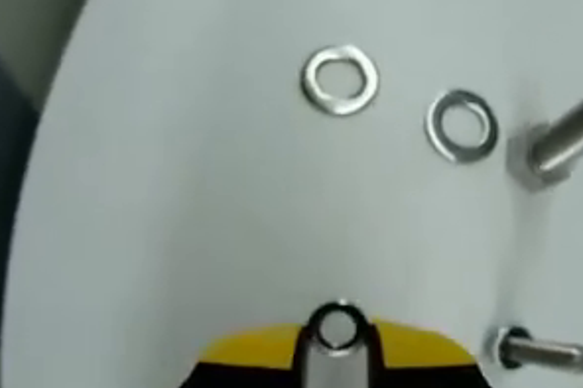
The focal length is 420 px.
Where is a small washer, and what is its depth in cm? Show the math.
Position in the image: (341, 54)
Edges: (302, 80), (377, 80)
Size in the image = 377 − 302 = 75 px
True size ≈ 3.5 cm
Distance from the camera = focal length × true size / size in the image = 420 × 3.5 / 75 = 19.6 cm
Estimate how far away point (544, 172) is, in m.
0.166
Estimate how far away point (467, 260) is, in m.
0.165
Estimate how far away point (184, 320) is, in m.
0.154
